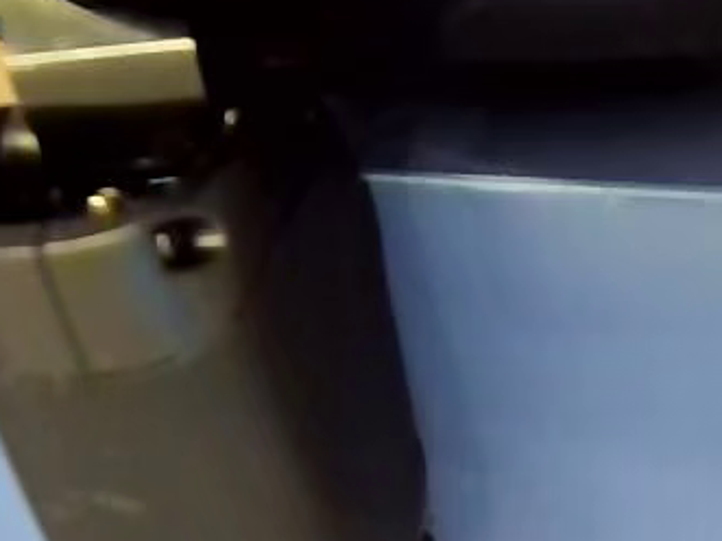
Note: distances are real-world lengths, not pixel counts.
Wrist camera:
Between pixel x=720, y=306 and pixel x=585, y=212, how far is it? 0.017 meters
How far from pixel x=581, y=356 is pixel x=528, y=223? 0.016 meters
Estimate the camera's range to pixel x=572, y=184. 0.061 meters
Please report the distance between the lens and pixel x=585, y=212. 0.062 meters
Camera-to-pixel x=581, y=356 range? 0.068 meters
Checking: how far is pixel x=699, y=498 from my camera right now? 0.070 meters
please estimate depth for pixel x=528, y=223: 0.064 meters
